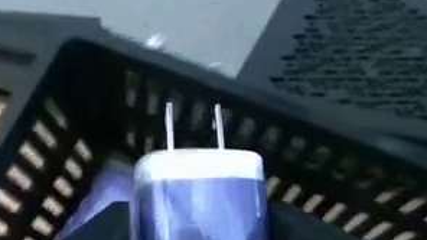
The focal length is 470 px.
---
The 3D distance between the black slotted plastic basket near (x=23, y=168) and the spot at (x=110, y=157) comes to 0.038 metres.
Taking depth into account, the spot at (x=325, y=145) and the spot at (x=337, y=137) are 0.004 metres apart.
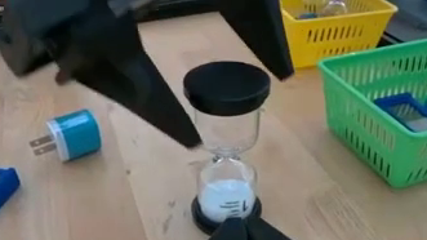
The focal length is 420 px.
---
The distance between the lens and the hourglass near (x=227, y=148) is 0.231 metres.
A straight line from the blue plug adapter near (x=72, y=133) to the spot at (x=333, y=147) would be 0.203 metres long.
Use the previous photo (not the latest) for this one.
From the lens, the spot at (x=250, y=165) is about 0.106 metres away.
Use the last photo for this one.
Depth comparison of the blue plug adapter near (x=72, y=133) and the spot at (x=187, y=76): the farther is the blue plug adapter near (x=72, y=133).
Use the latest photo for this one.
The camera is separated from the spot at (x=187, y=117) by 0.215 metres.
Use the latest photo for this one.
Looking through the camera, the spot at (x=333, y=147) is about 0.336 metres away.
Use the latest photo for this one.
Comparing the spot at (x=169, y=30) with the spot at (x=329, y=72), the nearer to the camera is the spot at (x=329, y=72).
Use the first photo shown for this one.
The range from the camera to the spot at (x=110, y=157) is 0.150 metres.
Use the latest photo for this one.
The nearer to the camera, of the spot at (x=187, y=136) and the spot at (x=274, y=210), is the spot at (x=187, y=136).
